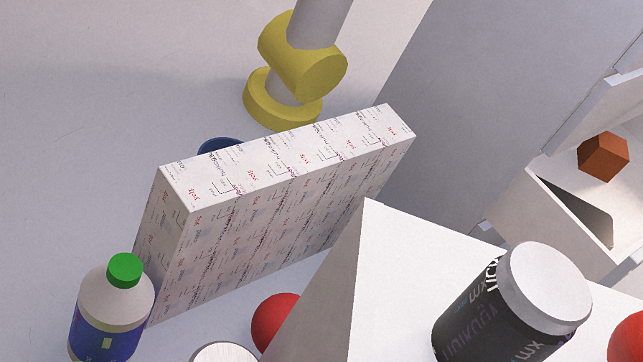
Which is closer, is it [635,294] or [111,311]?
[111,311]

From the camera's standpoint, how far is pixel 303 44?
3.043 ft

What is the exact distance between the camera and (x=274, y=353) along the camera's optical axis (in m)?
0.66

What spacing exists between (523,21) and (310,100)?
1.159ft

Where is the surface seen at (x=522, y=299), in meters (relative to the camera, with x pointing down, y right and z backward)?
(0.068, 0.115, -0.393)

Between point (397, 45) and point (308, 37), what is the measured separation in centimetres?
41.6

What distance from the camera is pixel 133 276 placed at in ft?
1.98

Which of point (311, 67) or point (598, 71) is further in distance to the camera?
point (311, 67)

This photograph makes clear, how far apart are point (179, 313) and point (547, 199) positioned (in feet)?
1.41

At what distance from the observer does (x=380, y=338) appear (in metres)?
0.46

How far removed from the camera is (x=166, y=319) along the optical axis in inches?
29.40

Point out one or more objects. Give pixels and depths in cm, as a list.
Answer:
- bottle (110, 311): 61.1 cm
- jar (515, 309): 39.9 cm
- box (260, 205): 67.1 cm
- cube (603, 156): 97.1 cm

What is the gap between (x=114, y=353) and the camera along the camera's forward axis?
2.146 ft

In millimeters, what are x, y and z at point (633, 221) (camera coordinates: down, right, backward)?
(56, 433, -960)

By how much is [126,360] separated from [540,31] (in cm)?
53.5

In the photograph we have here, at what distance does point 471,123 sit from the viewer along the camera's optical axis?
80.5 cm

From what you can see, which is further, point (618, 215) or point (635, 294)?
point (635, 294)

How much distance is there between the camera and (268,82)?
1003 millimetres
